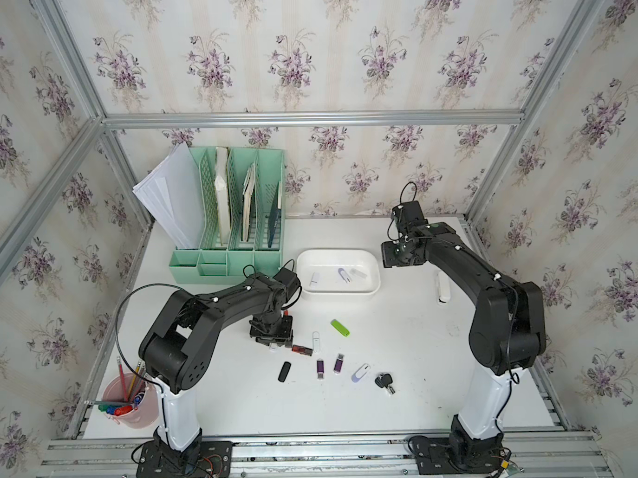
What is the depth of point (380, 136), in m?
1.055
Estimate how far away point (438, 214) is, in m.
1.285
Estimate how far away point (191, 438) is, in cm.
63.7
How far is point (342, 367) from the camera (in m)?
0.882
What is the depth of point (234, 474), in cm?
73.3
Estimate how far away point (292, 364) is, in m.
0.889
